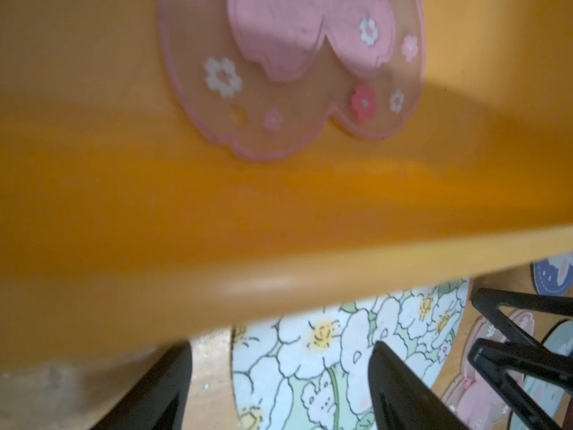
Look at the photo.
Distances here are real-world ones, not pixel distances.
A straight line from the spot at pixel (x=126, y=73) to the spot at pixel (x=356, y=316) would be 14 cm long.
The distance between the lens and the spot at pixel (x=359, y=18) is 10 cm.
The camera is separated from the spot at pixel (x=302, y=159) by 10 cm.
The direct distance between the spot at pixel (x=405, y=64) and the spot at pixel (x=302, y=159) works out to 7 cm.
